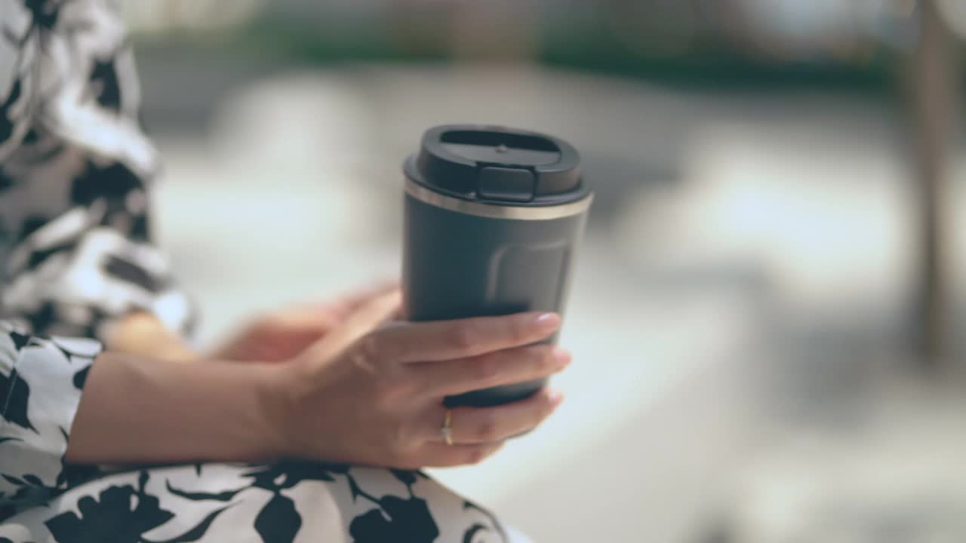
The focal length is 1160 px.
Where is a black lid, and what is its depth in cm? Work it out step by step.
Pixel: (496, 165)
Opposite edges: (410, 157), (579, 175)
Apparent size = √((579 - 410)² + (175 - 157)²) = 170 px
True size ≈ 8.3 cm
Depth = focal length × true size / apparent size = 1160 × 8.3 / 170 = 56.6 cm
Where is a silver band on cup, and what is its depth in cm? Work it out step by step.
Pixel: (496, 210)
Opposite edges: (406, 192), (586, 210)
Apparent size = √((586 - 406)² + (210 - 192)²) = 181 px
True size ≈ 8.7 cm
Depth = focal length × true size / apparent size = 1160 × 8.7 / 181 = 55.8 cm
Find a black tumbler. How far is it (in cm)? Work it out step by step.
Pixel: (490, 229)
Opposite edges: (472, 405), (501, 127)
Apparent size = √((501 - 472)² + (405 - 127)²) = 280 px
True size ≈ 13.8 cm
Depth = focal length × true size / apparent size = 1160 × 13.8 / 280 = 57.2 cm
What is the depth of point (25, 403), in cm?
56.2
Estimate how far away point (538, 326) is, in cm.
57.4
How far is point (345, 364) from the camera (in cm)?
58.3
